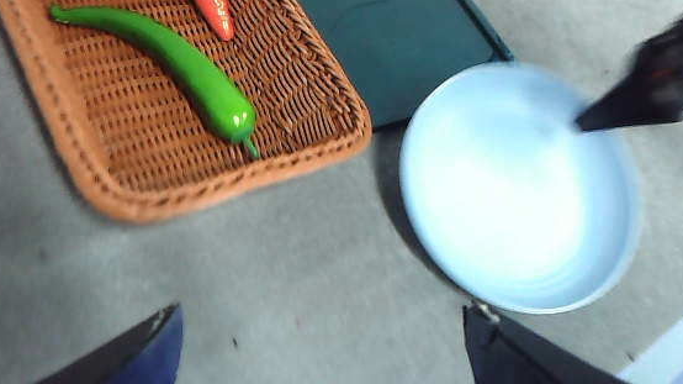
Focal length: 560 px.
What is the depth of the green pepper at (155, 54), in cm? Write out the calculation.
Physical size ≈ 14.4 cm
Endpoints: (87, 6), (254, 125)
Apparent size = √((254 − 87)² + (125 − 6)²) = 205 px
Distance from the camera = focal length × physical size ÷ apparent size = 560 × 14.4 ÷ 205 = 39.3 cm
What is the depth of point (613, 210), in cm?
46.7
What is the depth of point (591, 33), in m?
0.678
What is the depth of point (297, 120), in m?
0.410
